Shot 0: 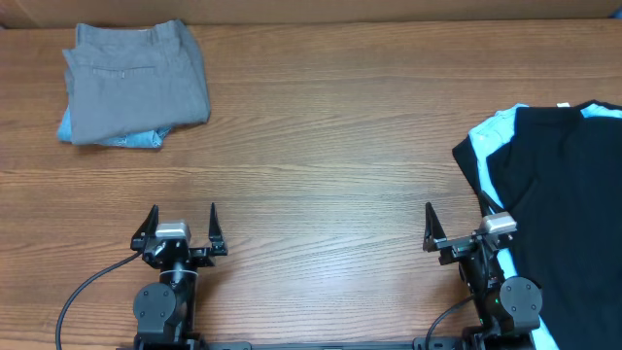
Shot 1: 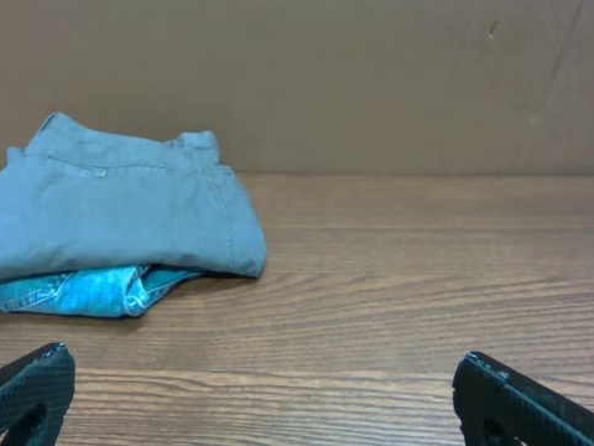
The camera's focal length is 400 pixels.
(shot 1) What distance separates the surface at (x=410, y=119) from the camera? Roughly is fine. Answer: 58 cm
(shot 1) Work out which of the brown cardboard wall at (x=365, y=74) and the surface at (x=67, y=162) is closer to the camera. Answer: The surface at (x=67, y=162)
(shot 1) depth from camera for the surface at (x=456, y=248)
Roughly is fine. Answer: 46 cm
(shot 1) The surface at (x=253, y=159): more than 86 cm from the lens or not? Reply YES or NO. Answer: NO
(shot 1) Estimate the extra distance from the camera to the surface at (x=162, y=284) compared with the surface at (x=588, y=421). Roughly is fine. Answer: 29 cm
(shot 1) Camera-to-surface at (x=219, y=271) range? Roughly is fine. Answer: 40 cm
